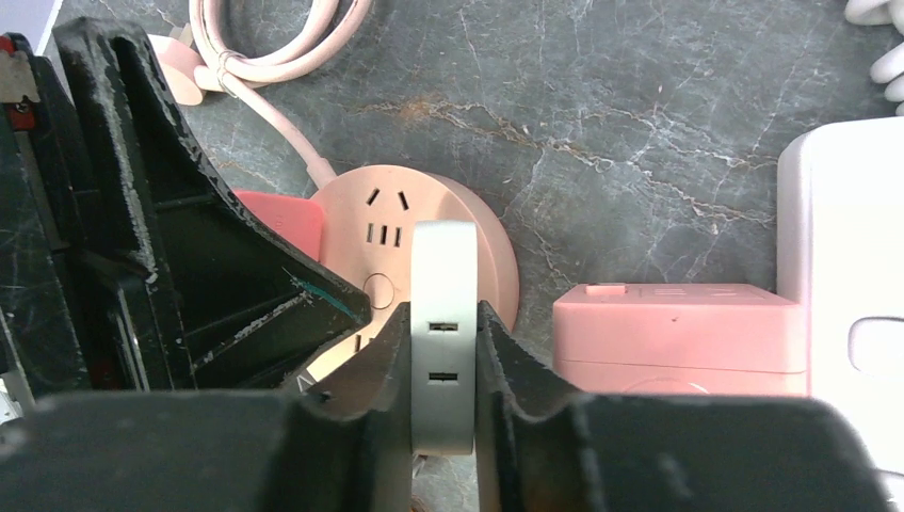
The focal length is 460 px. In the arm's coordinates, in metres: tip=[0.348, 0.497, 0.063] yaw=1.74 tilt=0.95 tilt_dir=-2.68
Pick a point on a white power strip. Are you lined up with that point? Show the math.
White power strip: pixel (842, 160)
Spot straight below the gripper: (489, 297)
Offset right in the picture: about 0.110 m
Offset up in the picture: about 0.043 m
Picture right, in the arm's axes = (cos(yaw), sin(yaw)) = (cos(1.74), sin(1.74)) = (-0.168, 0.986)
Picture up, in the arm's axes = (-sin(yaw), cos(yaw)) = (-0.986, -0.168)
Move = offset right * picture right + offset up * picture up = 0.110 * (-0.168, 0.986) + 0.043 * (-0.986, -0.168) = (-0.061, 0.101) m
Goal = tip + move = (0.348, 0.497) + (-0.061, 0.101) = (0.287, 0.598) m
Distance to move = sqrt((-0.061)^2 + 0.101^2) = 0.118 m
Lined up (within 0.02 m)? 0.118 >= 0.02, so no
